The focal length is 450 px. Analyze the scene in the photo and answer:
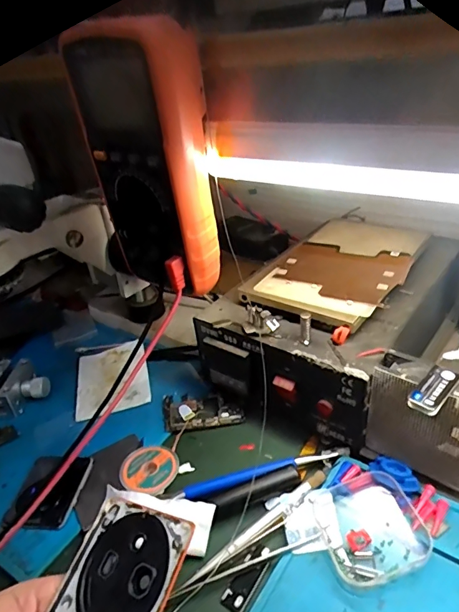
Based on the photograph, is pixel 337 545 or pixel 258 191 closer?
pixel 337 545

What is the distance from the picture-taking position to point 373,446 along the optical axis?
353 mm

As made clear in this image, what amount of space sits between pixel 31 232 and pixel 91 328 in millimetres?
248

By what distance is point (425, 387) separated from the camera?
293 millimetres

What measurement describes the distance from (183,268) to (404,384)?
0.175m

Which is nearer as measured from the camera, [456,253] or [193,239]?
[193,239]

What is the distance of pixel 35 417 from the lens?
1.431 ft

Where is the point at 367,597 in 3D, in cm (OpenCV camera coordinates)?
(8.4, 17.6, 27.3)

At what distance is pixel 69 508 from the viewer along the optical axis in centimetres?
34.8

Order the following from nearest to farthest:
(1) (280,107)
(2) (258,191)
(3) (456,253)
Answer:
(1) (280,107) < (3) (456,253) < (2) (258,191)

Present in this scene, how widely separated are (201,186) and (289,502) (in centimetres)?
23.1

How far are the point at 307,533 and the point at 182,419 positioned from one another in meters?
0.151

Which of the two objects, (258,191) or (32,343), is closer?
(32,343)

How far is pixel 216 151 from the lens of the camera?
30.5cm

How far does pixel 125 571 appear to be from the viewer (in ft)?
0.782

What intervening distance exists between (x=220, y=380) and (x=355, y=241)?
7.84 inches

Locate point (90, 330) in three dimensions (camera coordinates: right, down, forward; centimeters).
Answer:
(-17.1, 3.0, 55.2)

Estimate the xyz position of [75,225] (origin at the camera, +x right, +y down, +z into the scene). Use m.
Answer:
(-0.141, -0.074, 0.413)

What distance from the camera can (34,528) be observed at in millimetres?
336

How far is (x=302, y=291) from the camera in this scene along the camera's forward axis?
394 mm

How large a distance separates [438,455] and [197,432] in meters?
0.197

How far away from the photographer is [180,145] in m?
0.276

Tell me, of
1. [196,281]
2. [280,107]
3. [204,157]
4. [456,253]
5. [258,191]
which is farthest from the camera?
[258,191]
